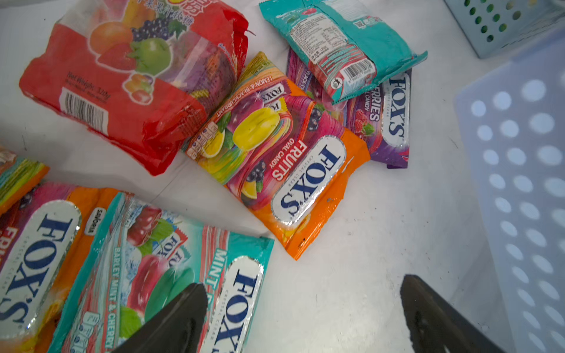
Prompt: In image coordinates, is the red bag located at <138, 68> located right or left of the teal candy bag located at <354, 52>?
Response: Left.

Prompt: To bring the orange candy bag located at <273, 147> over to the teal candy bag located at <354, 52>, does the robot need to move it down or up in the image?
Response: Up.

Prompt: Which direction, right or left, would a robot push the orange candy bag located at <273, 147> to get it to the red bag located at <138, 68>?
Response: Left.

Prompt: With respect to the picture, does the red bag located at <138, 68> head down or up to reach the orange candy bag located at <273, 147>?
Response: Down.

